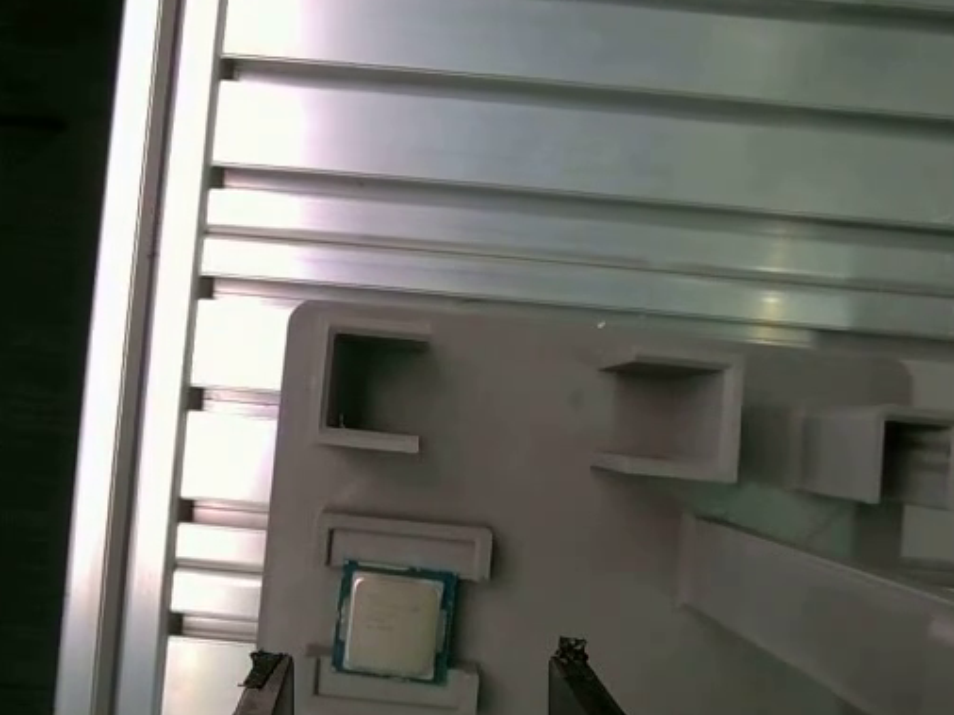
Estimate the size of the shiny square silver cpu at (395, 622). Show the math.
Real size: about 3.7 cm
Opposite edges: (338, 616), (452, 629)
Size in pixels = sqrt((452 - 338)^2 + (629 - 616)^2) = 115 px
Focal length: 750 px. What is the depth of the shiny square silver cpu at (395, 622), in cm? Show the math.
Depth = focal length * real size / size in pixels = 750 * 3.7 / 115 = 24.1 cm
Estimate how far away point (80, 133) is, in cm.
113.9
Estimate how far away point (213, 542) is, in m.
0.264
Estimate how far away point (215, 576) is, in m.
0.263
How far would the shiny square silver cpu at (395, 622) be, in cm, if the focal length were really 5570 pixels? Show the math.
Depth = focal length * real size / size in pixels = 5570 * 3.7 / 115 = 179.2 cm
